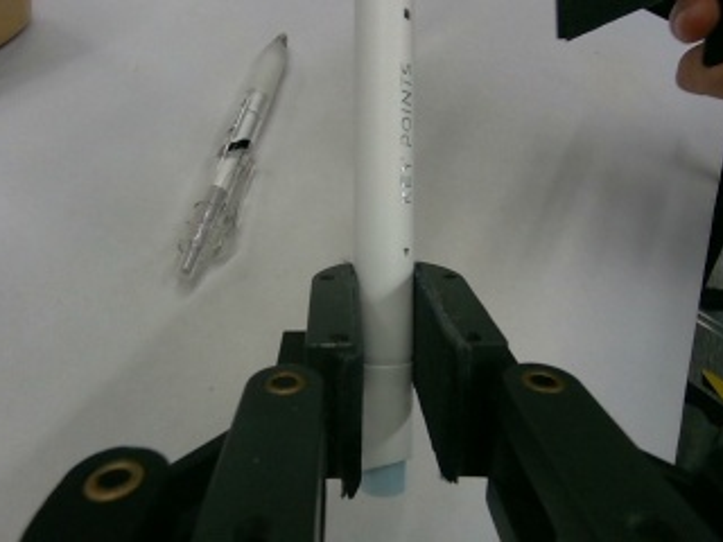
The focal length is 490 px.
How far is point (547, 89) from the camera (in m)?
0.293
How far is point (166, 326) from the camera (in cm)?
15.5
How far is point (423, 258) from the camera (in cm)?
19.7
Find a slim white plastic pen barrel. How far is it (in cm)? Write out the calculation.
Location: (385, 66)
Edge pixels: (355, 247), (412, 247)
Apparent size = 412 - 355 = 57 px
True size ≈ 1.0 cm
Distance from the camera = focal length · true size / apparent size = 490 · 1.0 / 57 = 8.6 cm
